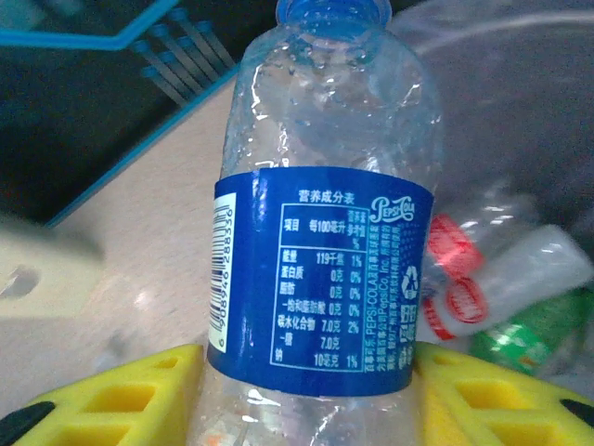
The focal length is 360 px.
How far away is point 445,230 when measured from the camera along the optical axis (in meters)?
0.325

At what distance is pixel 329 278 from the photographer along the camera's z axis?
7.2cm

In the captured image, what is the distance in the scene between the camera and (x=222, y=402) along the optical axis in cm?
7.5

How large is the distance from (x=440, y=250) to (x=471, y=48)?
173 mm

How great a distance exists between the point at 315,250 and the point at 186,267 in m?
0.515

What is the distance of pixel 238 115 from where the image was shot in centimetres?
9.3

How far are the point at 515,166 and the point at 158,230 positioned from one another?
504 millimetres

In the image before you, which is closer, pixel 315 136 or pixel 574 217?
pixel 315 136

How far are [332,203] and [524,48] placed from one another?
0.650 ft

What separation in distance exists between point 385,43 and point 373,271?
5.9 centimetres

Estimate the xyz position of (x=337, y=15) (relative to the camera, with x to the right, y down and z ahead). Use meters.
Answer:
(0.010, -0.054, 0.093)

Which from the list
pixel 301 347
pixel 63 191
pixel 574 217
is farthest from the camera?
pixel 63 191

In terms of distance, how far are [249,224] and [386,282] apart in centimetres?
3.1

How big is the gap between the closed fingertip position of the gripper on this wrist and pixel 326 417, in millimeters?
24

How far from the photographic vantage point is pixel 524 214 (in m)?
0.326

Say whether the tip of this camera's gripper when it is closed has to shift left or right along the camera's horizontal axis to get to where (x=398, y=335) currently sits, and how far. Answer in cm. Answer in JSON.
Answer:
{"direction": "right", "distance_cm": 2.0}

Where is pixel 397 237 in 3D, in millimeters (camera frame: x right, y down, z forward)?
(21, 2, 77)

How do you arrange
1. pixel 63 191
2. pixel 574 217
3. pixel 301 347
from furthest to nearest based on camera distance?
1. pixel 63 191
2. pixel 574 217
3. pixel 301 347

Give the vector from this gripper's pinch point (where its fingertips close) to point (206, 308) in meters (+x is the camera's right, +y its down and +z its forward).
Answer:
(-0.134, 0.084, 0.429)

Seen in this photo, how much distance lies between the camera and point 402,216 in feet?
0.257

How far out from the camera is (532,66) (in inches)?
8.26

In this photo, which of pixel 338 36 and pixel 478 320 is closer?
pixel 338 36

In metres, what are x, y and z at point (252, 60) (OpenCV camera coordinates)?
(-0.012, -0.043, 0.095)

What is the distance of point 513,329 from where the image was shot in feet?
1.110

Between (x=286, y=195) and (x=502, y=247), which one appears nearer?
(x=286, y=195)

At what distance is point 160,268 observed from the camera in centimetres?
56.9

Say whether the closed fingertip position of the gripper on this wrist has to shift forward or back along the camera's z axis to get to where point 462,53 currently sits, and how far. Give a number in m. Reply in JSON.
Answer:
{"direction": "forward", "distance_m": 0.111}
